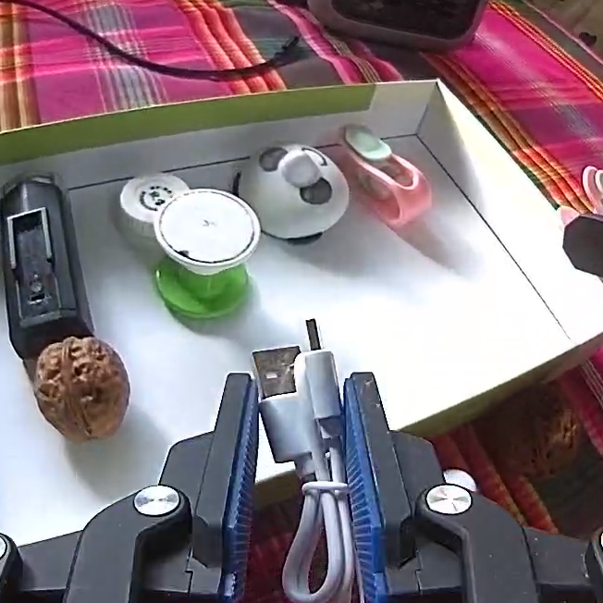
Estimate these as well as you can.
- Which wording, closer to or farther from, turns 'the walnut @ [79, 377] is ___ the lens than the pink gadget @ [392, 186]' into an incorrect statement?
- farther from
- After img = np.fliplr(img), which side of the walnut is the pink gadget on, left or right?
- left
- From the viewpoint of someone facing the lens, which side is the pink gadget on when compared to the walnut, left or right?
- left
- A helper must lay a rope straight from the camera to one object. Which requires the longest rope, the walnut or the pink gadget?
- the pink gadget
